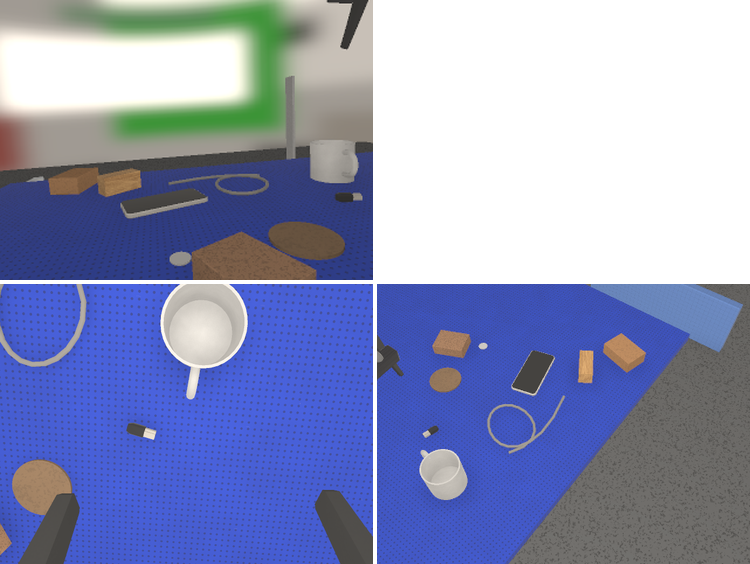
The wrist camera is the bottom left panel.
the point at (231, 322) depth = 33 cm.
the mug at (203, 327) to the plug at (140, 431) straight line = 16 cm.
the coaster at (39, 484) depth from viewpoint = 38 cm.
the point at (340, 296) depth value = 33 cm.
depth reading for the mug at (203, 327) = 33 cm.
